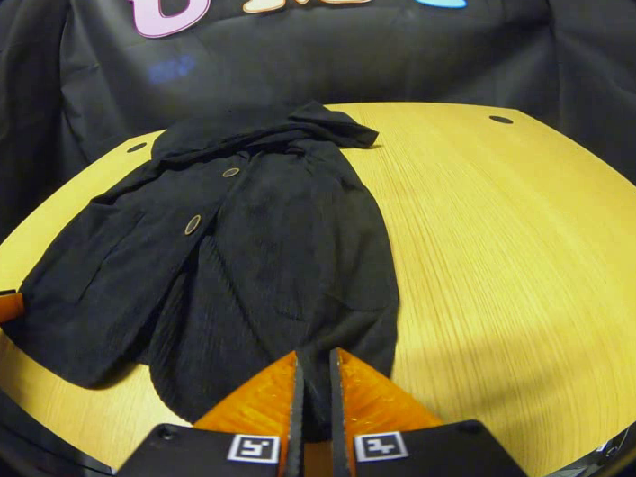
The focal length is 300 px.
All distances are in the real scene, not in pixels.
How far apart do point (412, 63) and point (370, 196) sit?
2.234 ft

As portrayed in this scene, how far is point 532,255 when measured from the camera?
0.186 m

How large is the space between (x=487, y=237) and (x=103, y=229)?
38.5 cm

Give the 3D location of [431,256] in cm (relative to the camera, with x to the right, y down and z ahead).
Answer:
(8.1, 1.4, 20.1)

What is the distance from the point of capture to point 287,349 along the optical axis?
151 mm

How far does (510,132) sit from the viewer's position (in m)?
0.414

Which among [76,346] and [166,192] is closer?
[76,346]

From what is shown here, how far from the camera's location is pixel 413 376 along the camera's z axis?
0.131m

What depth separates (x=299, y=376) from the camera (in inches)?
4.50

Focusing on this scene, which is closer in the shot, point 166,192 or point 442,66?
point 166,192

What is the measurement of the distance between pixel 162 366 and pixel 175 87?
88.5 centimetres

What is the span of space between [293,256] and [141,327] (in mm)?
121

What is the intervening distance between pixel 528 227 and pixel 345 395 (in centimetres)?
22.1

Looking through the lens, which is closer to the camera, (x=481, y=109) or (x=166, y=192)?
(x=166, y=192)

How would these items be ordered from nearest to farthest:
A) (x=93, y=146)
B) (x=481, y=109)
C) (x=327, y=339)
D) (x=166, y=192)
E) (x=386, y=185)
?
(x=327, y=339) → (x=386, y=185) → (x=166, y=192) → (x=481, y=109) → (x=93, y=146)

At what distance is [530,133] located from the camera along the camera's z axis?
0.410 m

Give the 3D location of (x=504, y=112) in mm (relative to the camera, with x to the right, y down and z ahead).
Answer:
(429, -337, 533)

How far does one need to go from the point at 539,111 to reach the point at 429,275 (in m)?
0.996

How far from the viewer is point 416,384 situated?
127mm

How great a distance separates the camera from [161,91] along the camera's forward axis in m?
0.710

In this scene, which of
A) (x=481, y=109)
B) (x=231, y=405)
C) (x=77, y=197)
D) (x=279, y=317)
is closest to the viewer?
(x=231, y=405)

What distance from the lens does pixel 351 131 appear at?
36.8 centimetres

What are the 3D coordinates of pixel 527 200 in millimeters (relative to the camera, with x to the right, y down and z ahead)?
(211, -48, 244)
